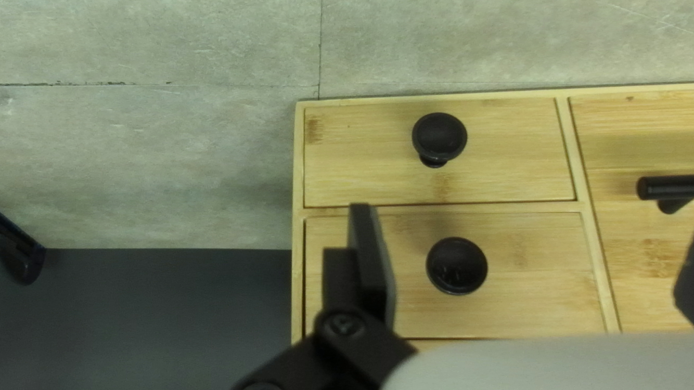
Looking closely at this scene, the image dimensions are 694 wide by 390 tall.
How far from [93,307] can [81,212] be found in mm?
144

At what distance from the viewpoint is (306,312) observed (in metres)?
0.304

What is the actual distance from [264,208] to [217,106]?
172mm

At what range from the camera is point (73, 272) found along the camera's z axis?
2.045 feet

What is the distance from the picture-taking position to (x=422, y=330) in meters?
0.297

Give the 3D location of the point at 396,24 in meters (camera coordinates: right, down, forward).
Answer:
(0.026, -0.093, 0.310)

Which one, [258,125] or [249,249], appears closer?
[258,125]

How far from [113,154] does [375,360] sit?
385 millimetres

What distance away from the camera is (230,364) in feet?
1.973

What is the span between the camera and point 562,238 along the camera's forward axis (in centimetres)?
32.1

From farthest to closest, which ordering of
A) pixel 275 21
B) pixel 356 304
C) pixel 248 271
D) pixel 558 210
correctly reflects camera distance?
pixel 248 271, pixel 558 210, pixel 275 21, pixel 356 304

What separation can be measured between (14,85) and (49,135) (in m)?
0.062

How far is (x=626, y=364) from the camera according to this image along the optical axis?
8.0cm

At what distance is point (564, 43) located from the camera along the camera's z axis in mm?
332

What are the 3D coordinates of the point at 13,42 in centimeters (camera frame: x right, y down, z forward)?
(-19.1, -8.8, 30.6)

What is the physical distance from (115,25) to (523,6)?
0.219 metres

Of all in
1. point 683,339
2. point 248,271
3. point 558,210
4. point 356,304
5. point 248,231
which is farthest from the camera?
point 248,271

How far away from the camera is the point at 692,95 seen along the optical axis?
1.178 ft

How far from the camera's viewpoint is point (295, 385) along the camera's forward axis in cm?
9.9

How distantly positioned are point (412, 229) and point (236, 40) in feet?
0.483

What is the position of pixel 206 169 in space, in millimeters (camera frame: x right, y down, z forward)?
(-116, -21, 453)

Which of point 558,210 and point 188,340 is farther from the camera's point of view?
point 188,340

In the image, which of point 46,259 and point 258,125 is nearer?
point 258,125
